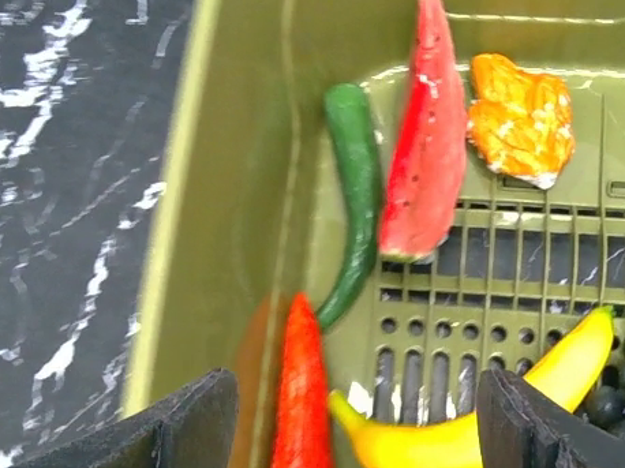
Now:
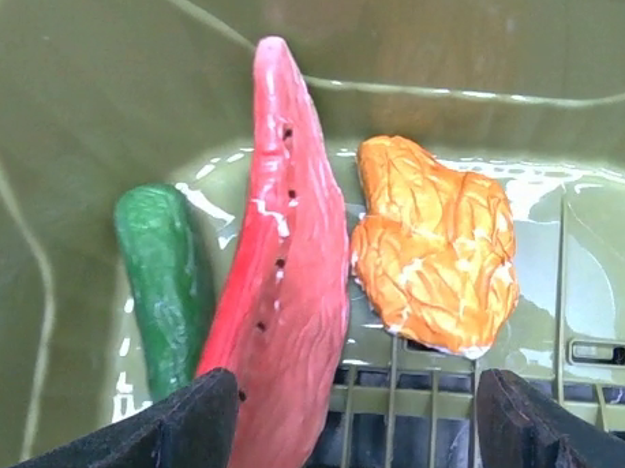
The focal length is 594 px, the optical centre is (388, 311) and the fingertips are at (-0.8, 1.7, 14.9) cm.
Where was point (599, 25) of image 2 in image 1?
out of view
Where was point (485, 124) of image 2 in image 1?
[551, 42]
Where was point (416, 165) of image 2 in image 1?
[508, 69]
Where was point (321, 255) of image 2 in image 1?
[452, 118]
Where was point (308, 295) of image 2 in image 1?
[445, 140]
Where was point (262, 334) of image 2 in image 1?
[425, 148]
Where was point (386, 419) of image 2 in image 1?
[489, 230]
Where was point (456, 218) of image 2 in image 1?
[534, 99]
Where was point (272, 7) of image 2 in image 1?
out of view
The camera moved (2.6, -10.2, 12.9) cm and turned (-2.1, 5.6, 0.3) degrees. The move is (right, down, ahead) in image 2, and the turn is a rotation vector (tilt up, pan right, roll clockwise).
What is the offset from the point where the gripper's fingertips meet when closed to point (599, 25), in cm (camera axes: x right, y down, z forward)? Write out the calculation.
Match in image 1: out of view, so can't triangulate
Estimated depth ≈ 16.2 cm
Right of the camera = (x - centre x) × depth / focal length = (599 - 388) × 16.2 / 594 = 5.8 cm
Down from the camera = (y - centre y) × depth / focal length = (25 - 311) × 16.2 / 594 = -7.8 cm
From the fingertips = (right, down, depth) - fingertips = (5.8, -7.8, 16.2) - (-0.8, 1.7, 14.9) = (6.6, -9.5, 1.3) cm
Between the fingers? no
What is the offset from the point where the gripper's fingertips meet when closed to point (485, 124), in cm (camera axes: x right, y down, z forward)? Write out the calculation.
Match in image 1: (551, 42)
Lens distortion: small
Without the rotation = (551, 42) rotated by (2.1, -5.6, -0.3) degrees = (491, 21)
Shift in y = 21 - 124 = -103 px
Pixels from centre = 21 - 311 = -290 px
Depth = (focal length × move down - pixels from centre × move ahead) / shift = (594 × (-10.2) - (-290) × 12.9) / (-103) = (-6058.8 - (-3741)) / (-103) = -2317.8 / (-103) = 22.5 cm
Right of the camera = (x - centre x) × depth / focal length = (485 - 388) × 22.5 / 594 = 3.7 cm
Down from the camera = (y - centre y) × depth / focal length = (124 - 311) × 22.5 / 594 = -7.1 cm
From the fingertips = (right, down, depth) - fingertips = (3.7, -7.1, 22.5) - (-0.8, 1.7, 14.9) = (4.5, -8.8, 7.6) cm
Between the fingers? no
